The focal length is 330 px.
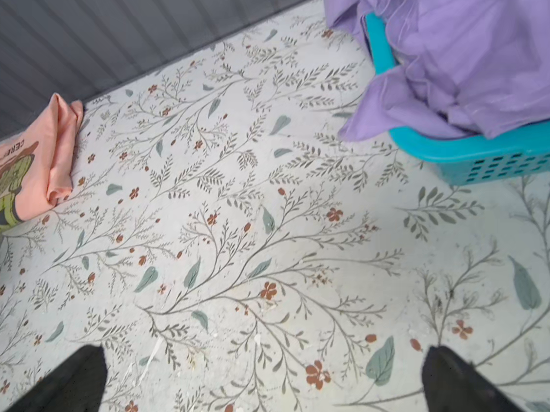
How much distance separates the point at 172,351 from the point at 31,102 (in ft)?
2.071

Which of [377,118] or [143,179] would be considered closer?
[377,118]

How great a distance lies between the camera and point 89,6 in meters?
0.496

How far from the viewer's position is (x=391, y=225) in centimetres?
29.0

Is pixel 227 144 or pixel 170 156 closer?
pixel 227 144

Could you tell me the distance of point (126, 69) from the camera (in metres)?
0.603

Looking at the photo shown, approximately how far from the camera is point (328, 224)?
1.029 ft

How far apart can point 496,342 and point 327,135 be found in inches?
8.69

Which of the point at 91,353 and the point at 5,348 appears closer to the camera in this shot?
the point at 91,353

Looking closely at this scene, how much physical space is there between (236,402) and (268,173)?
0.672ft

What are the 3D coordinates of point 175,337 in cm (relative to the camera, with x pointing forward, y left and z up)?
(32.8, 9.7, -11.8)

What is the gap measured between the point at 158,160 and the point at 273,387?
30.7 cm

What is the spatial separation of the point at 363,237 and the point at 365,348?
0.272 ft

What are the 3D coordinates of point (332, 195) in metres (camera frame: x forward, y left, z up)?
(0.325, -0.056, 0.012)

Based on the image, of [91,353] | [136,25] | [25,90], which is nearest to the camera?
[91,353]

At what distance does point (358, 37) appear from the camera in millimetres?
293

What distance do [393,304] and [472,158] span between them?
0.128m

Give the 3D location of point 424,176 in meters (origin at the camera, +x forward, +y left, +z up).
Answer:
(0.296, -0.134, 0.026)

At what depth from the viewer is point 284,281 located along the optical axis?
1.009ft

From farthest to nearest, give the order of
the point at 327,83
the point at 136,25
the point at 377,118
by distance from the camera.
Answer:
the point at 136,25 → the point at 327,83 → the point at 377,118

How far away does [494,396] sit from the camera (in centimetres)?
7.9

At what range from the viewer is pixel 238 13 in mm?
519

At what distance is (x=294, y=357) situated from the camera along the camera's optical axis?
278 mm
